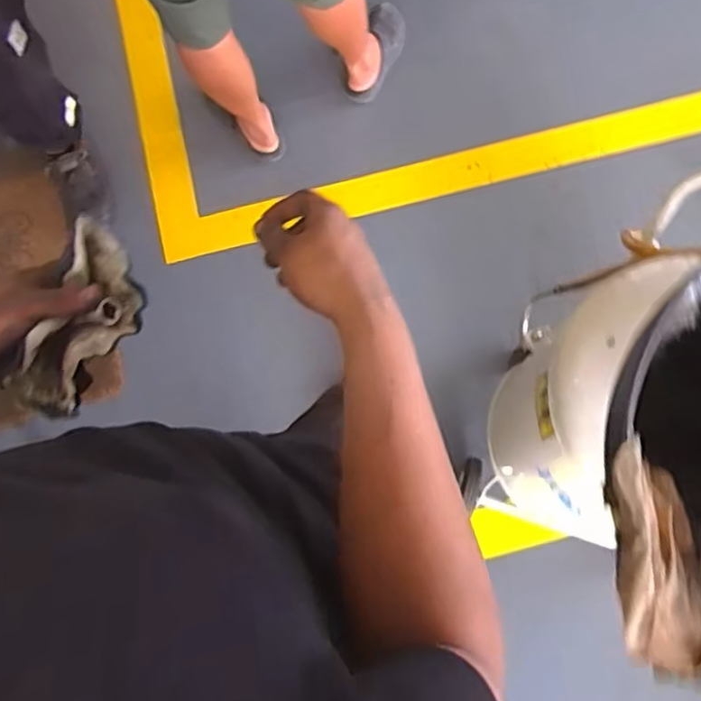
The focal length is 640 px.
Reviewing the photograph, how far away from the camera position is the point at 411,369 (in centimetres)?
42.6

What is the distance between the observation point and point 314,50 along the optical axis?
1433mm

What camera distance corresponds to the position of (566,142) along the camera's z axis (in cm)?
155.3

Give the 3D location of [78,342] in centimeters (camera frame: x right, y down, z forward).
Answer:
(-21.7, -0.7, 52.1)

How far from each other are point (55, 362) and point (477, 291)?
1231mm

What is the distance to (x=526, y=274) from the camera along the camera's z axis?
5.231 feet

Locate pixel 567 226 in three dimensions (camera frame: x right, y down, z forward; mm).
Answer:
(539, -306, 1568)

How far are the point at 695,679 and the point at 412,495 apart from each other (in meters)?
0.221

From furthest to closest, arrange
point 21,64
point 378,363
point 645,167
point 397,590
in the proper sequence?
point 645,167
point 21,64
point 378,363
point 397,590

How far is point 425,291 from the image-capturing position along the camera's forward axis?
1.676 m

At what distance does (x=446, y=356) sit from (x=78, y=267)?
1.181 meters

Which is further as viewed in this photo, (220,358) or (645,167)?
(645,167)

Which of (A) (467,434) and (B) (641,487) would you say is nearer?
(B) (641,487)

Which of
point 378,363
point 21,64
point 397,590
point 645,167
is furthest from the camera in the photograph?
point 645,167

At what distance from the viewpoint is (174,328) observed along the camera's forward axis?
4.440 feet

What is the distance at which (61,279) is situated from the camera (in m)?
0.524

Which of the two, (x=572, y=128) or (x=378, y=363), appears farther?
(x=572, y=128)

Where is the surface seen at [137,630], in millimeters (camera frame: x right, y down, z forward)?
(-71, 93, 222)

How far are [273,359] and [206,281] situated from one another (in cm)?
26.3

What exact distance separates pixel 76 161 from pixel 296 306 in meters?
0.643

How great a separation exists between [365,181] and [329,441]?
1.060 m

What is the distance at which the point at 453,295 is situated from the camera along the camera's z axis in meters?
1.652

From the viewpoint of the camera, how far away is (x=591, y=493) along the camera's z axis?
130.9 centimetres
